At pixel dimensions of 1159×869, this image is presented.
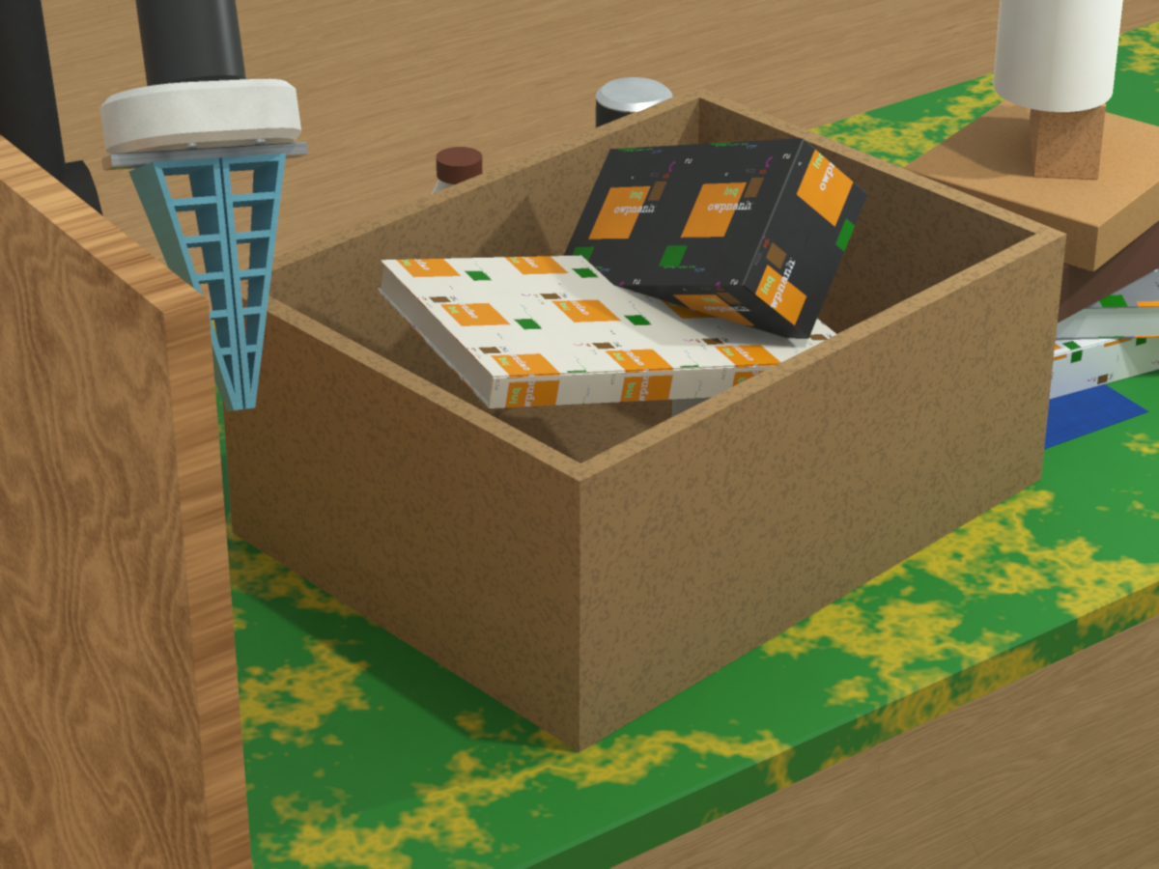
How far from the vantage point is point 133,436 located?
115.1 cm

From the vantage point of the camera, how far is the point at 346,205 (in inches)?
154.16

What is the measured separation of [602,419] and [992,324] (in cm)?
28.4

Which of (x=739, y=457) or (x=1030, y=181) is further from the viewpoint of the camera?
(x=1030, y=181)

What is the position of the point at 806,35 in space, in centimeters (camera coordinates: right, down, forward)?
(37.4, -65.6, 446.4)

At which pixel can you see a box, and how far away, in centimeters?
(722, 229), 155.5 centimeters

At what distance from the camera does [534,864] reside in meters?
1.376

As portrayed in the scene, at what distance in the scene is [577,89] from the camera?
427.3cm

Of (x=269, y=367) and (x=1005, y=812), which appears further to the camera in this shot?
(x=1005, y=812)

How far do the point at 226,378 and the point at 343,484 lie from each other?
28.1 cm

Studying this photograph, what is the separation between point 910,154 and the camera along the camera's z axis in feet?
6.898

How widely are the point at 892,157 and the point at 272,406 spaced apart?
714 mm

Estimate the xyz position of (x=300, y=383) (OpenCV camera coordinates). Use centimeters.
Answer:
(-15.6, -2.8, 152.1)

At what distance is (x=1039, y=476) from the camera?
168.9cm

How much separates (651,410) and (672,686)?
307 mm

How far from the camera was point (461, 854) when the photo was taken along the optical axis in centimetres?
138.0

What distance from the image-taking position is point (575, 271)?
5.285ft

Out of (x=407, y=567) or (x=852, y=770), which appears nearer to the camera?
(x=407, y=567)
